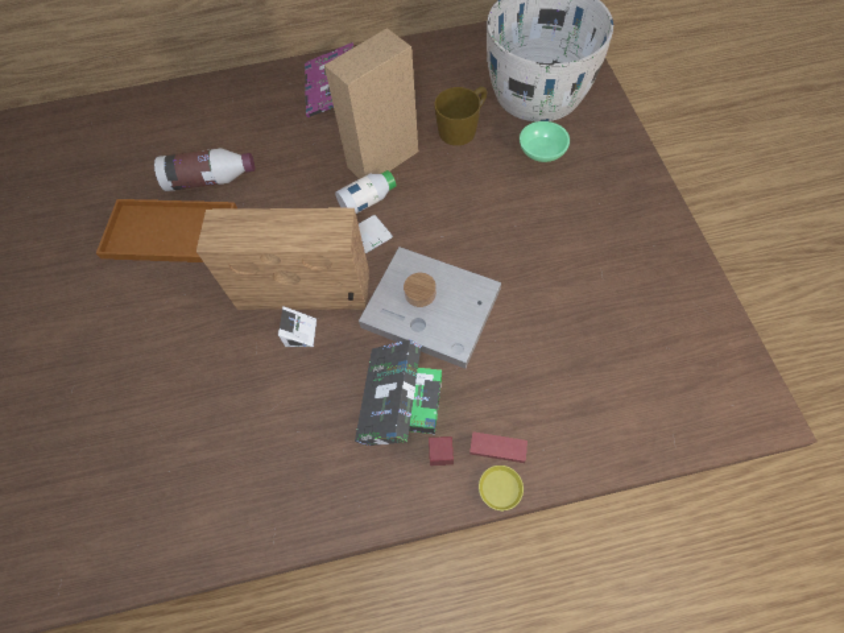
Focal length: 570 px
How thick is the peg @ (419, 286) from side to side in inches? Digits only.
1.8
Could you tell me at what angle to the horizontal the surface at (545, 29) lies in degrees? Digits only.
80
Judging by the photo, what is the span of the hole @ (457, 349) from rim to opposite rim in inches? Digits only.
0.7
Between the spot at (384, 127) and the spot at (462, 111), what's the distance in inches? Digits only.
7.4
